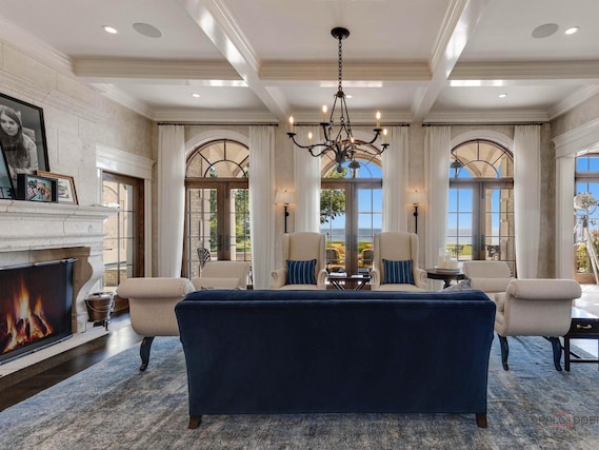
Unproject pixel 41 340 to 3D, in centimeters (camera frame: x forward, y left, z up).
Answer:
(369, 267, -120)

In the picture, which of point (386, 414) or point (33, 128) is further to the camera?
point (33, 128)

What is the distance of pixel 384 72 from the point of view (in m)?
4.23

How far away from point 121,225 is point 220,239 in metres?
1.64

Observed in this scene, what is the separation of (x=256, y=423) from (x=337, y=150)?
250 cm

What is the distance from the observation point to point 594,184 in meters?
7.51

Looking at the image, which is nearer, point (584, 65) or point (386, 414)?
point (386, 414)

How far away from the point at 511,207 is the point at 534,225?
529 millimetres

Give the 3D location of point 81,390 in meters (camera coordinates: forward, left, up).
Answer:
(2.74, 1.68, -1.27)

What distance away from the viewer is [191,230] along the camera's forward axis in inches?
258

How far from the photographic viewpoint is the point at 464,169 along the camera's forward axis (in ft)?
20.8

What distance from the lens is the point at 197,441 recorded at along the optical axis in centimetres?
207

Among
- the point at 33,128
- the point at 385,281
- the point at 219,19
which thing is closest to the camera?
the point at 219,19

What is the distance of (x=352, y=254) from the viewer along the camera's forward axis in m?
6.40

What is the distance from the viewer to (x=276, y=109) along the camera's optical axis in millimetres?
5457

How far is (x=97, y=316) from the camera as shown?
4347 mm

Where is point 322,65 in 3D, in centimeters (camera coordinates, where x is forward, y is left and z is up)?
(424, -28, 191)

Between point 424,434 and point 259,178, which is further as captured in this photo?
point 259,178

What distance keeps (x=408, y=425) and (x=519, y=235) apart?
4.93 m

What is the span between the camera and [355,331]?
79.6 inches

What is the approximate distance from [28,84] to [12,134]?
58cm

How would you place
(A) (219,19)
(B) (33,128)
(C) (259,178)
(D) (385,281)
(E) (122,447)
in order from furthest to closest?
(C) (259,178) → (D) (385,281) → (B) (33,128) → (A) (219,19) → (E) (122,447)

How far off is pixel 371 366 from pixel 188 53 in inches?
151
